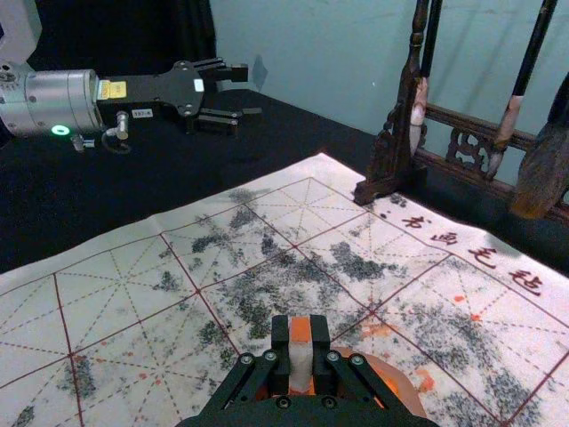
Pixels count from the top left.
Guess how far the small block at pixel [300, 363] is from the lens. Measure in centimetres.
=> around 14.2 centimeters
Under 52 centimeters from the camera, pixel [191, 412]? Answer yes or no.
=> yes
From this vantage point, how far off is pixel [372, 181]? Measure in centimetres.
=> around 37.5 centimeters
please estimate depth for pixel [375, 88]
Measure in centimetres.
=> around 51.7 centimeters
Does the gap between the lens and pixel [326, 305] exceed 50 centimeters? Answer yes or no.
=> no
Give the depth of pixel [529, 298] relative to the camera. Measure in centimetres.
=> around 26.0 centimeters
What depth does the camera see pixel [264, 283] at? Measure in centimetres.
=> around 29.4 centimeters
